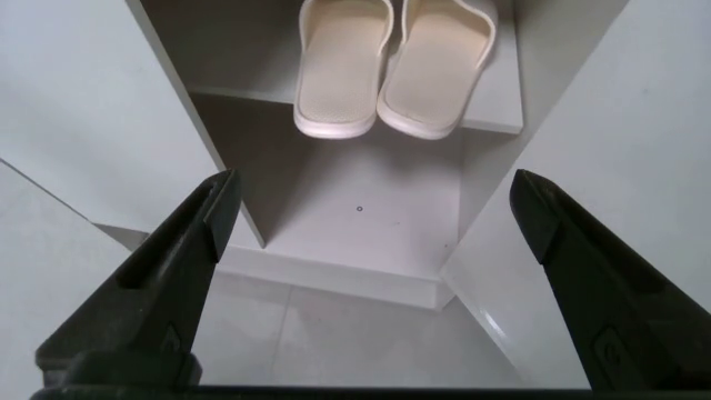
Roughly how far is the spot at pixel (401, 213) from the spot at pixel (329, 202) in the actual scene?
Answer: 10.3 centimeters.
What's the z-distance of the bottom shelf near (356, 211) from the camera?
Answer: 51.0 centimeters.
Which is farther away in this picture, the spot at pixel (47, 277) or the spot at pixel (329, 202)?
Answer: The spot at pixel (47, 277).
Give me the range from the camera to the spot at pixel (309, 102).
Answer: 31.5 centimeters.
From this vantage point, how far off is the spot at pixel (264, 307)?
Answer: 58.9 centimeters.
Between the bottom shelf near (356, 211) and the spot at pixel (264, 307), how far is it?
Answer: 22.9 centimeters.
How far from the camera would you say the spot at pixel (408, 180) is?
Answer: 52.8 centimeters.
